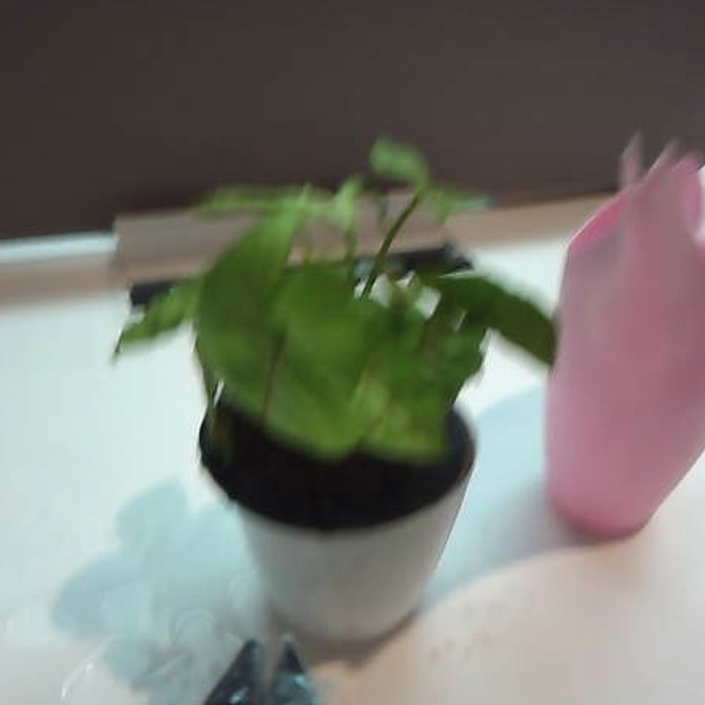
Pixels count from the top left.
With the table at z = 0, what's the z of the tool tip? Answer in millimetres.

275

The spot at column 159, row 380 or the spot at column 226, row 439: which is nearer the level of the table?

spot at column 159, row 380

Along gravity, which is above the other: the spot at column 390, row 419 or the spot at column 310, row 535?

spot at column 390, row 419

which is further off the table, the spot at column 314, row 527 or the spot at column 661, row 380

spot at column 661, row 380

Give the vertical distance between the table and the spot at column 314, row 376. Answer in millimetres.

227

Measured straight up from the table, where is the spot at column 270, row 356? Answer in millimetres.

226

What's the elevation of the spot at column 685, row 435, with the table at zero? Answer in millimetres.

105

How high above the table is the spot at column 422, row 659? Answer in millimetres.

0

